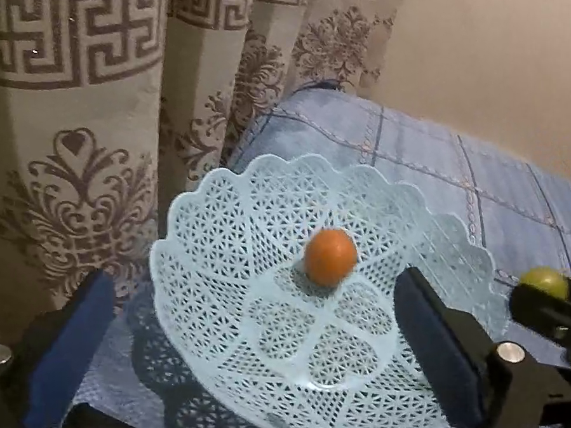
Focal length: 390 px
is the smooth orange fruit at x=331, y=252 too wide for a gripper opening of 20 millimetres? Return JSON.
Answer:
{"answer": true}
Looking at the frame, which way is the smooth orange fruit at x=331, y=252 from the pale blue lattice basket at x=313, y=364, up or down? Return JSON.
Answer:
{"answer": "up"}
